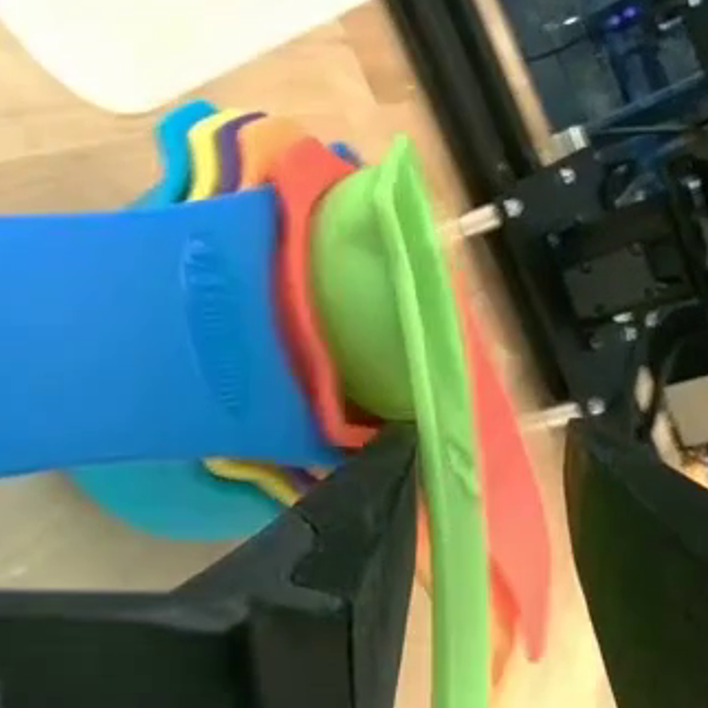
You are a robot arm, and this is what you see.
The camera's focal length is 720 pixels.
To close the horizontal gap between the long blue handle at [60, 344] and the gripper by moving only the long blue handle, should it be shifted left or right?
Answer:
right
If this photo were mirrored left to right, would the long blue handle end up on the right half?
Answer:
yes
